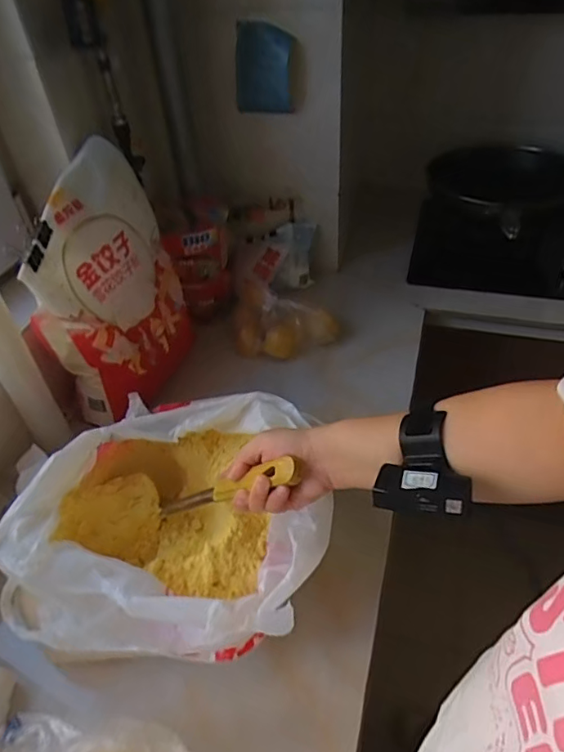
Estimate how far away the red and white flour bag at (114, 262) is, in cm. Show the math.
Endpoints: (65, 169), (150, 400)
Actual size ≈ 38.1 cm
Apparent size = √((150 − 65)² + (400 − 169)²) = 246 px
Focal length ≈ 510 px
Distance from the camera = focal length × actual size ÷ apparent size = 510 × 38.1 ÷ 246 = 79.0 cm
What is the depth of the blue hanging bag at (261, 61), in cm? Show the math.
Endpoints: (266, 21), (262, 113)
Actual size ≈ 16.5 cm
Apparent size = √((266 − 262)² + (113 − 21)²) = 92 px
Distance from the camera = focal length × actual size ÷ apparent size = 510 × 16.5 ÷ 92 = 91.5 cm
